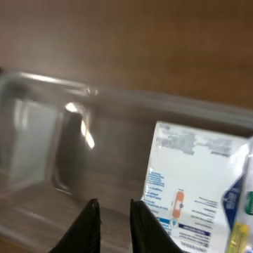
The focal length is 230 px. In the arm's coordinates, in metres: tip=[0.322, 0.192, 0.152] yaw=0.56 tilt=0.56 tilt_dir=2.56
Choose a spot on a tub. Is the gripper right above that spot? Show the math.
Tub: pixel (3, 161)
Where the gripper would land: (154, 172)
Error right in the image ≈ -0.205 m
Error up in the image ≈ 0.000 m
Image right, in the arm's axes = (cos(yaw), sin(yaw)) = (cos(0.56), sin(0.56)) = (0.847, 0.531)
Image up, in the arm's axes = (-sin(yaw), cos(yaw)) = (-0.531, 0.847)
Move = error right × image right + error up × image up = -0.205 × (0.847, 0.531) + 0.000 × (-0.531, 0.847) = (-0.174, -0.109) m
New position = tip + move = (0.322, 0.192) + (-0.174, -0.109) = (0.148, 0.083) m
Length of the move = √((-0.174)² + (-0.109)²) = 0.205 m
Lined up (within 0.02 m)? 0.205 ≥ 0.02, so no
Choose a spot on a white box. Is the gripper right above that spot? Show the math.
White box: pixel (194, 178)
Where the gripper would land: (154, 172)
Error right in the image ≈ 0.036 m
Error up in the image ≈ -0.004 m
Image right, in the arm's axes = (cos(yaw), sin(yaw)) = (cos(0.56), sin(0.56)) = (0.847, 0.531)
Image up, in the arm's axes = (-sin(yaw), cos(yaw)) = (-0.531, 0.847)
Move = error right × image right + error up × image up = 0.036 × (0.847, 0.531) + (-0.004) × (-0.531, 0.847) = (0.033, 0.016) m
New position = tip + move = (0.322, 0.192) + (0.033, 0.016) = (0.355, 0.208) m
Length of the move = √(0.033² + 0.016²) = 0.037 m
Lined up (within 0.02 m)? 0.037 ≥ 0.02, so no
